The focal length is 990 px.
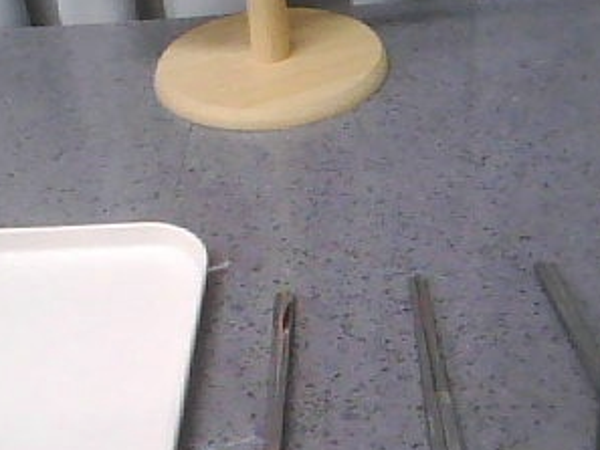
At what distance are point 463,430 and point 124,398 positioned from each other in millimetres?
136

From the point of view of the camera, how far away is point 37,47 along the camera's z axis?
692 mm

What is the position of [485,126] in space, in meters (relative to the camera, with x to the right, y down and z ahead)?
(0.104, -0.056, 0.559)

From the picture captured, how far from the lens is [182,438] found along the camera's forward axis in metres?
0.391

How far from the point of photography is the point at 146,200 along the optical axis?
0.526 m

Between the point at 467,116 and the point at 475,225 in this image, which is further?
the point at 467,116

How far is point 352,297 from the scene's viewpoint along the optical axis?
1.477ft

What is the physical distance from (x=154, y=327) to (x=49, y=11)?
15.08 inches

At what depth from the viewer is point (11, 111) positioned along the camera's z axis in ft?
2.024

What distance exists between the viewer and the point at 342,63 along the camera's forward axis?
0.609 meters

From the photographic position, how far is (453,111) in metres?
0.575

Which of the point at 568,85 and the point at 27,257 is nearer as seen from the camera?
the point at 27,257

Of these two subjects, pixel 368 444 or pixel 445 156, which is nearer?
pixel 368 444

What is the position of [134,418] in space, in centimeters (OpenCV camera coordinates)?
(-6.6, 7.7, 39.8)

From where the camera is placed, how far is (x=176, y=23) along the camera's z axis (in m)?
0.708

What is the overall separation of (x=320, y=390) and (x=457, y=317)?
72 millimetres

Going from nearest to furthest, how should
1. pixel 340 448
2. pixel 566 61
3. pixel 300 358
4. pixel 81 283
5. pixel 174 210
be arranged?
pixel 340 448
pixel 300 358
pixel 81 283
pixel 174 210
pixel 566 61

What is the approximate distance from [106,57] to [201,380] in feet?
1.067

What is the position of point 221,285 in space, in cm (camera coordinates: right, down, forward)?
(-3.7, 2.8, 46.4)

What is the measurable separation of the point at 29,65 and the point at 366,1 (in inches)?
9.56

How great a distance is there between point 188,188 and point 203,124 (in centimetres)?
6.7

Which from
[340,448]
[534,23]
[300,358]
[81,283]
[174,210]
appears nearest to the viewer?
[340,448]

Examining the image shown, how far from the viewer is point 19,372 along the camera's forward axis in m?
0.425
